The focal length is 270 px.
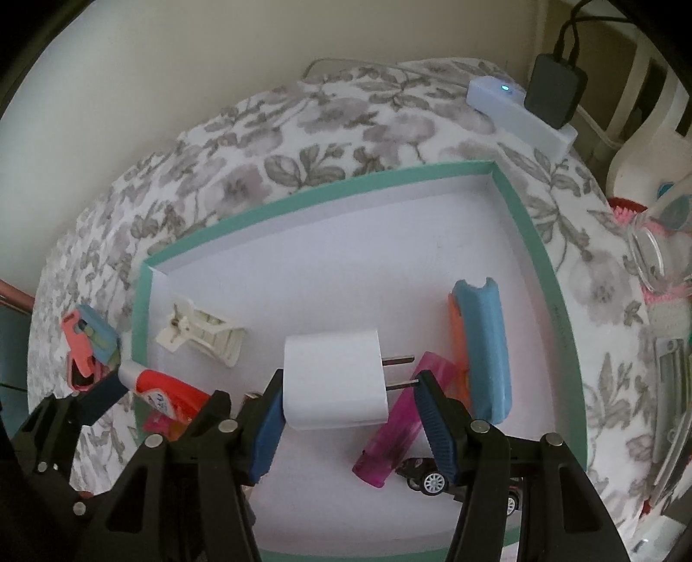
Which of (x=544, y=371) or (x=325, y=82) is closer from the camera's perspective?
(x=544, y=371)

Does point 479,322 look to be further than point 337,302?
No

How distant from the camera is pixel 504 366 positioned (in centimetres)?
9.9

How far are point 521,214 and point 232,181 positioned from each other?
246mm

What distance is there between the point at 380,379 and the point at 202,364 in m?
0.142

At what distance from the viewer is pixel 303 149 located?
21.4 centimetres

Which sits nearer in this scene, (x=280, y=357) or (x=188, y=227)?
(x=280, y=357)

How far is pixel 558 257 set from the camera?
14.6 cm

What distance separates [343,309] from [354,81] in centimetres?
28.8

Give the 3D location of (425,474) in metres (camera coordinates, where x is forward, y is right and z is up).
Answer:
(0.101, 0.034, -0.078)

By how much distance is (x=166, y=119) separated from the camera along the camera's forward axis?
0.289 meters

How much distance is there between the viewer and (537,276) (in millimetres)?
132

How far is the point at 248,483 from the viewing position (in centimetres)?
6.1

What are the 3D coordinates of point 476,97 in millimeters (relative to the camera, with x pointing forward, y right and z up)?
(185, 127, 208)

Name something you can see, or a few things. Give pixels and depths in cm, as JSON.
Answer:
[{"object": "white plug", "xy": [333, 378], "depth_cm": 10.4}]

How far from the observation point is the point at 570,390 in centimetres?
10.7

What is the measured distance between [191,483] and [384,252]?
0.525 feet

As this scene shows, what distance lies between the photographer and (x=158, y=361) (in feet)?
0.591
